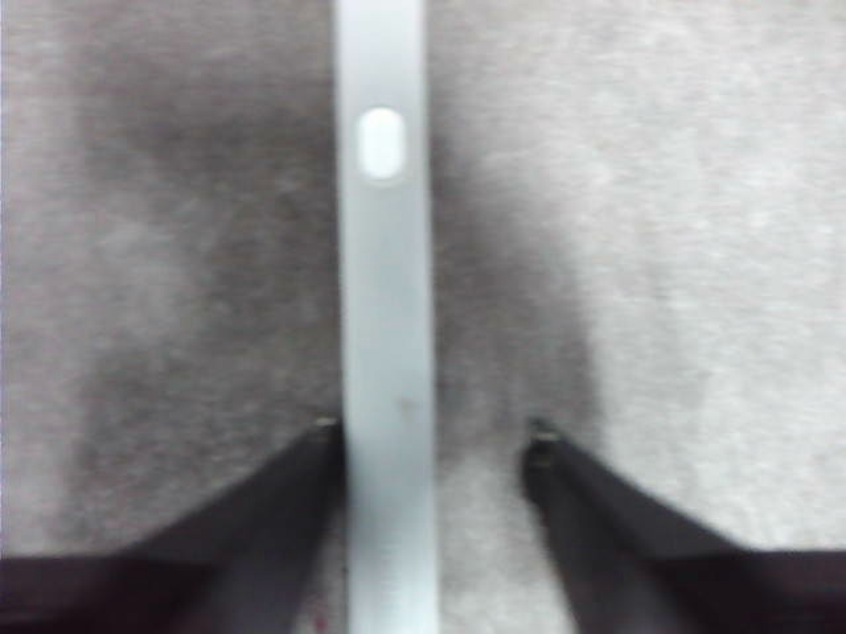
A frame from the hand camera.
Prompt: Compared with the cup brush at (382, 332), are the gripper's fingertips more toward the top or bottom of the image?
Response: Bottom

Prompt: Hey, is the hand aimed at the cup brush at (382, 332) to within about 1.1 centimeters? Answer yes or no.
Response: No

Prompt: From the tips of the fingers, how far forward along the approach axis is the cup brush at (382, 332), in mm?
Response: 11 millimeters

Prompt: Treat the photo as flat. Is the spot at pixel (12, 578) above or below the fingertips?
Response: Below

